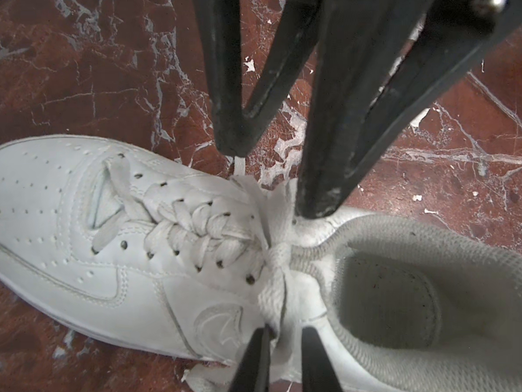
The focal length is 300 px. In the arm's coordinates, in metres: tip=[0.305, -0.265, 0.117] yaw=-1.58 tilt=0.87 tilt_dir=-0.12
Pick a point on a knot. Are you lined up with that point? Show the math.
Knot: at (279, 254)
Going straight down, the gripper lands at: (280, 343)
Gap right in the picture ≈ -0.002 m
Gap up in the picture ≈ 0.026 m
Picture right, in the arm's axes = (cos(yaw), sin(yaw)) = (cos(-1.58), sin(-1.58)) = (-0.009, -1.000)
Picture up, in the arm's axes = (-sin(yaw), cos(yaw)) = (1.000, -0.009)
Move = gap right * picture right + gap up * picture up = -0.002 * (-0.009, -1.000) + 0.026 * (1.000, -0.009) = (0.026, 0.002) m
Goal = tip + move = (0.305, -0.265) + (0.026, 0.002) = (0.331, -0.263) m
Distance to move = sqrt(0.026^2 + 0.002^2) = 0.026 m
Lined up (within 0.02 m)? 0.026 >= 0.02, so no
